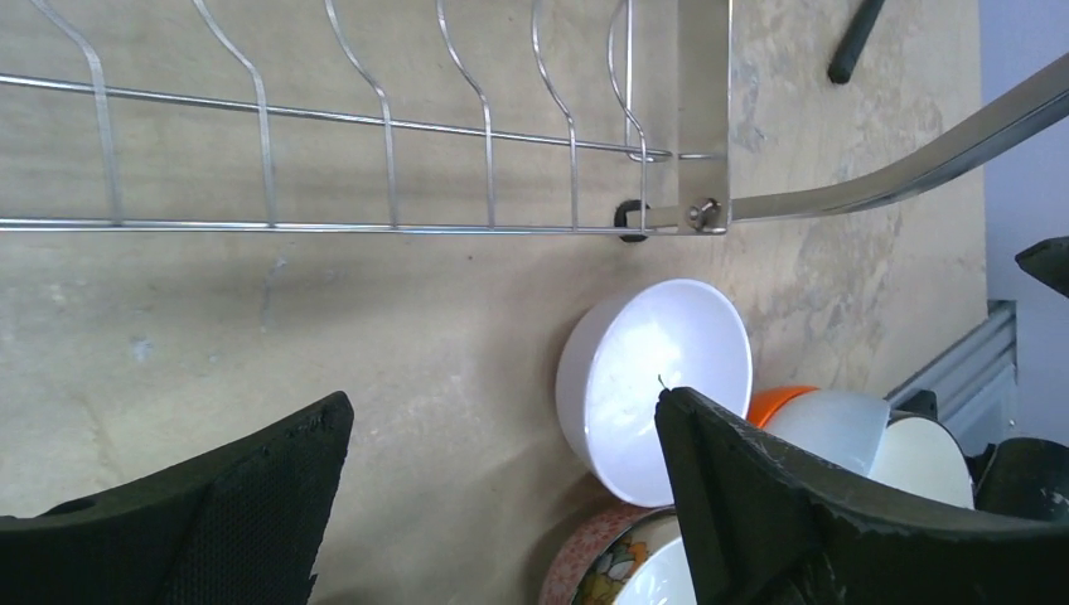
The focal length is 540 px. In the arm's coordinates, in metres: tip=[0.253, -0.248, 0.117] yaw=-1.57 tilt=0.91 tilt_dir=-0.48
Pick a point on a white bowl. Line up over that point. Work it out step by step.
White bowl: pixel (658, 339)
Where the gripper would land: (397, 351)
Offset right in the picture ~ 0.149 m
Offset up in the picture ~ -0.001 m
Picture right, in the arm's axes = (cos(yaw), sin(yaw)) = (cos(-1.57), sin(-1.57)) = (0.001, -1.000)
Picture up, in the arm's axes = (-sin(yaw), cos(yaw)) = (1.000, 0.001)
Move = offset right * picture right + offset up * picture up = 0.149 * (0.001, -1.000) + (-0.001) * (1.000, 0.001) = (-0.001, -0.149) m
Goal = tip + move = (0.253, -0.248) + (-0.001, -0.149) = (0.252, -0.397) m
Distance to move = sqrt((-0.001)**2 + (-0.149)**2) = 0.149 m
Lined up before moving (within 0.02 m)? 0.149 >= 0.02, so no
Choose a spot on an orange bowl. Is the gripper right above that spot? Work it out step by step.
Orange bowl: pixel (769, 400)
Where the gripper would land: (397, 351)
Offset right in the picture ~ 0.197 m
Offset up in the picture ~ -0.034 m
Picture right, in the arm's axes = (cos(yaw), sin(yaw)) = (cos(-1.57), sin(-1.57)) = (0.001, -1.000)
Picture up, in the arm's axes = (-sin(yaw), cos(yaw)) = (1.000, 0.001)
Move = offset right * picture right + offset up * picture up = 0.197 * (0.001, -1.000) + (-0.034) * (1.000, 0.001) = (-0.034, -0.197) m
Goal = tip + move = (0.253, -0.248) + (-0.034, -0.197) = (0.219, -0.445) m
Distance to move = sqrt((-0.034)**2 + (-0.197)**2) = 0.200 m
Lined up (within 0.02 m)? 0.200 >= 0.02, so no
